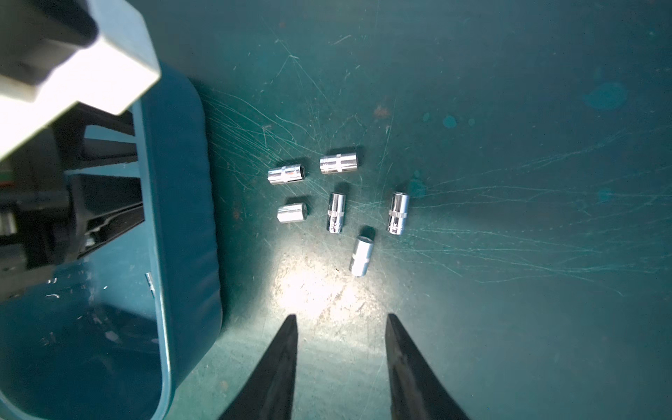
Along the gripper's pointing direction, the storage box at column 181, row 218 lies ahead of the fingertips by 66 millimetres.
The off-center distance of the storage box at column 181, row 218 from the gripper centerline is 98 millimetres to the left.
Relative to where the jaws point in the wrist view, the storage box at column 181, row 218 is 13 millimetres up.
